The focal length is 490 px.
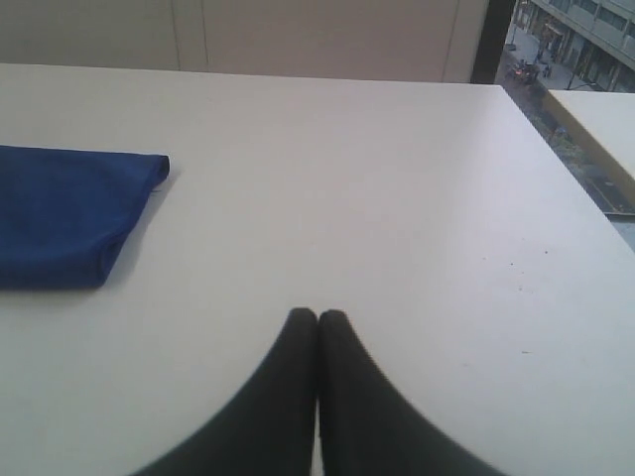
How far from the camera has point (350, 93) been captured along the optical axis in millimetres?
645

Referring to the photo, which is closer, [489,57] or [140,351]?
[140,351]

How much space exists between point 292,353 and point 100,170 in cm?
40.4

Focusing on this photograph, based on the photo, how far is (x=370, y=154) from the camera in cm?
51.5

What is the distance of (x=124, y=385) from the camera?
285 mm

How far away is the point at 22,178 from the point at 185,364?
25.7 cm

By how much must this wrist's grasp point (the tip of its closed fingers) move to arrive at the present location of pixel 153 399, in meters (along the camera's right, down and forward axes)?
(-0.091, 0.071, 0.158)

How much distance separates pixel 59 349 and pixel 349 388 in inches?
11.10

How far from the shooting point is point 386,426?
0.07 meters

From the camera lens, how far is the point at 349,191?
45.5cm

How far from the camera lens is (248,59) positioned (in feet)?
2.71

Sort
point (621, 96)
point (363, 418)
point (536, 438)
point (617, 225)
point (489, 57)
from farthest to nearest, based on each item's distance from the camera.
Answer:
point (489, 57) > point (621, 96) > point (617, 225) > point (536, 438) > point (363, 418)

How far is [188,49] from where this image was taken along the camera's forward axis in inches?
31.96

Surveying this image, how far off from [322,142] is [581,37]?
2.16 m

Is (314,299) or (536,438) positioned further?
(314,299)

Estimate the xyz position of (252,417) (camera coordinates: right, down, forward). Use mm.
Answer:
(-9, 29, 72)

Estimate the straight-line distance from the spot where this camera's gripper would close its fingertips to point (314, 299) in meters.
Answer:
0.22

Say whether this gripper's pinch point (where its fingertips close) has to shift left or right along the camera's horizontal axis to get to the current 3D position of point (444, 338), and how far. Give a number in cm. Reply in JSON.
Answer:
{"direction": "right", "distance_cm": 8.4}

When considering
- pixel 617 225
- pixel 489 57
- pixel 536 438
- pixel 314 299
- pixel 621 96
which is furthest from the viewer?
pixel 489 57

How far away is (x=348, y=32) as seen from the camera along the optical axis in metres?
0.81

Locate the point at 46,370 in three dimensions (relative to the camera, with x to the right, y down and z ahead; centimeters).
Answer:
(-16.0, 9.1, 29.2)

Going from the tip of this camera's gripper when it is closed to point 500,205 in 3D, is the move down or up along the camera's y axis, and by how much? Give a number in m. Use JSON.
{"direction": "up", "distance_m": 0.041}

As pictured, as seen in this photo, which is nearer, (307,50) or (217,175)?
(217,175)

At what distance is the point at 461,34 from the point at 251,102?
0.42 m

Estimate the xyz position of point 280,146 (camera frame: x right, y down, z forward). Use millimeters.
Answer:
(-39, -75, 525)

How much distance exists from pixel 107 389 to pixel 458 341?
0.21 metres

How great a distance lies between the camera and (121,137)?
532 mm
